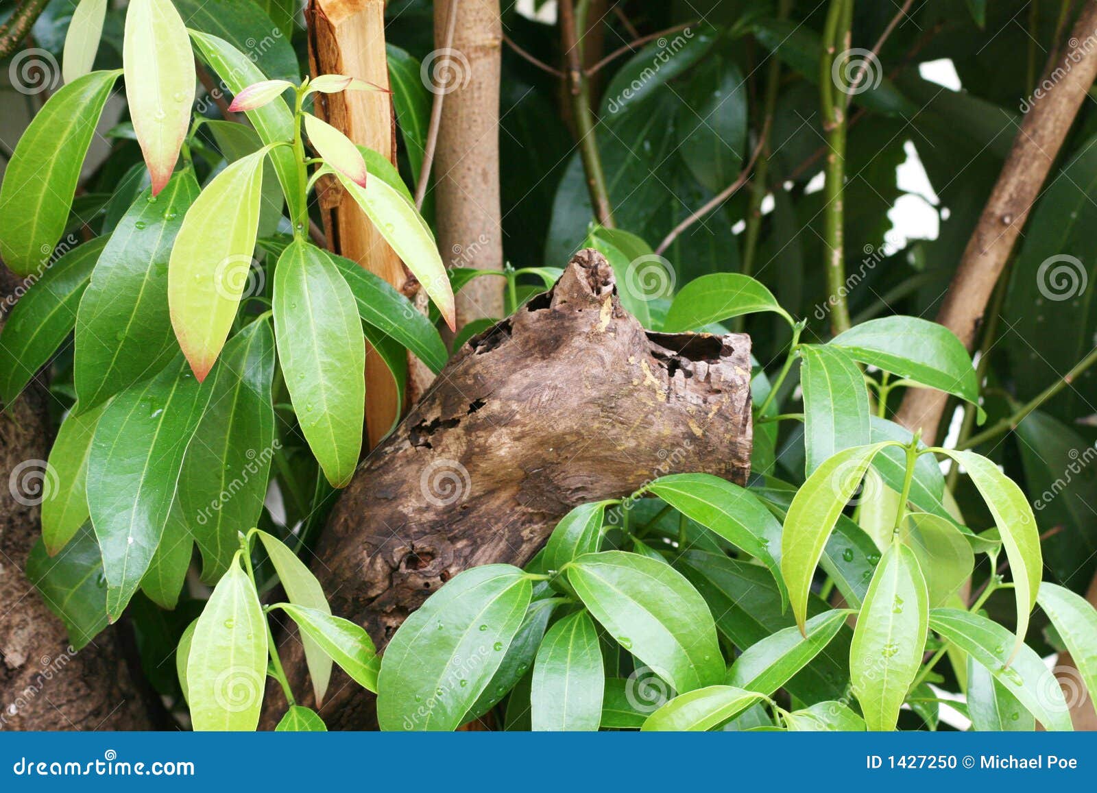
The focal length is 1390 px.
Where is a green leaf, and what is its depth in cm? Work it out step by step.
Location: (137, 473)
Edge pixels: (111, 617), (177, 359)
Size in pixels = sqrt((177 - 111)**2 + (617 - 359)**2) = 266 px
Actual size ~ 12.6 cm
Distance = focal length * actual size / size in pixels = 1390 * 12.6 / 266 = 65.8 cm
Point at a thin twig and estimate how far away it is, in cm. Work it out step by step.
Location: (720, 194)
Edge pixels: (661, 253), (771, 120)
Size in pixels = sqrt((771 - 661)**2 + (253 - 120)**2) = 173 px
Actual size ~ 12.4 cm
Distance = focal length * actual size / size in pixels = 1390 * 12.4 / 173 = 99.6 cm
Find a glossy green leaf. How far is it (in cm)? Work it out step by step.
Location: (230, 451)
Edge pixels: (204, 580), (259, 319)
Size in pixels = sqrt((259 - 204)**2 + (580 - 319)**2) = 267 px
Actual size ~ 13.3 cm
Distance = focal length * actual size / size in pixels = 1390 * 13.3 / 267 = 69.2 cm
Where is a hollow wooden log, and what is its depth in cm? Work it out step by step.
Location: (522, 454)
Edge pixels: (269, 688), (746, 336)
Size in pixels = sqrt((746 - 269)**2 + (688 - 336)**2) = 593 px
Actual size ~ 29.9 cm
Distance = focal length * actual size / size in pixels = 1390 * 29.9 / 593 = 70.1 cm
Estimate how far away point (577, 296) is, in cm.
67.0
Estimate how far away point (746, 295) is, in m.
0.747
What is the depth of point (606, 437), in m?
0.692
